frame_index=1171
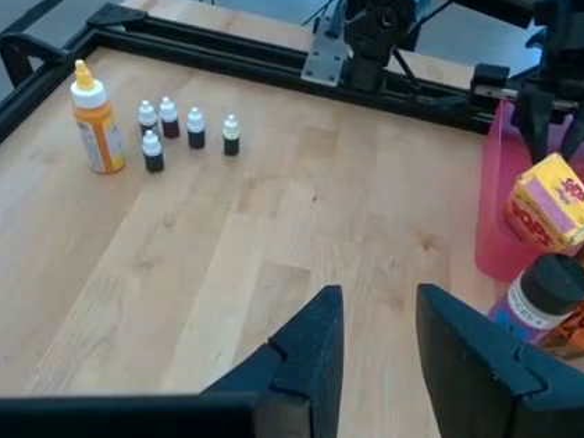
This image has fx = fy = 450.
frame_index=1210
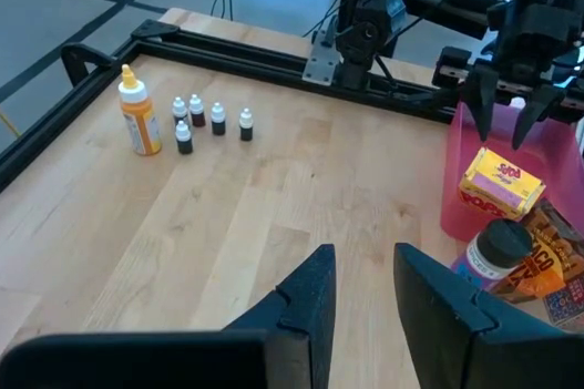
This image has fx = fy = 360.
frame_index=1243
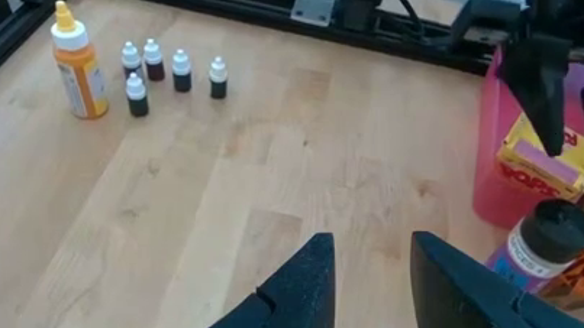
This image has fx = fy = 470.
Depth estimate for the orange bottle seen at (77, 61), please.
Depth: 16.3 inches.
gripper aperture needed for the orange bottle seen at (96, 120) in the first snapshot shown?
My estimate is 1.3 inches.
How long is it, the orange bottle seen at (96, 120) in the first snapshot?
4.5 inches, roughly.
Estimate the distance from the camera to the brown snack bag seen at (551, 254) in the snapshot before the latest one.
14.1 inches or so.
